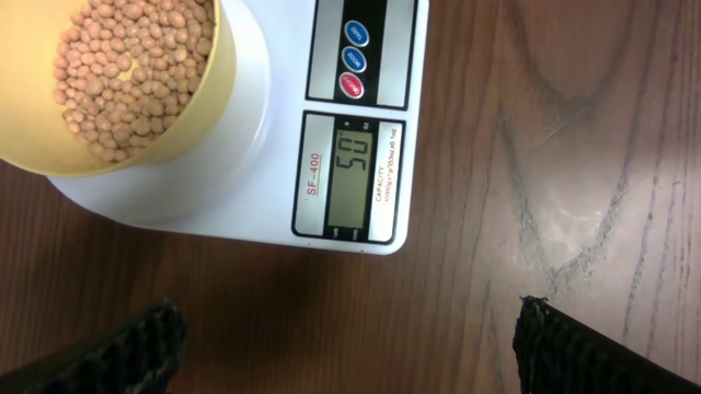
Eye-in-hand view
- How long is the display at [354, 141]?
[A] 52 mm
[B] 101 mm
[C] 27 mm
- [A] 52 mm
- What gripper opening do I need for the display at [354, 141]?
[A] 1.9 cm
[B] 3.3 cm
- [A] 1.9 cm
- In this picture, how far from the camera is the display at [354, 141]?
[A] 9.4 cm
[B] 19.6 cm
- [B] 19.6 cm
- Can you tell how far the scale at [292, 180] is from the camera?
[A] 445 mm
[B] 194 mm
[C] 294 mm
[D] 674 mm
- [B] 194 mm
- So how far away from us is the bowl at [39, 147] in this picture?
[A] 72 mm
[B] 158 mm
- [B] 158 mm
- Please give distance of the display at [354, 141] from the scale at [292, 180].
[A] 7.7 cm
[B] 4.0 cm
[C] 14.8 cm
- [B] 4.0 cm
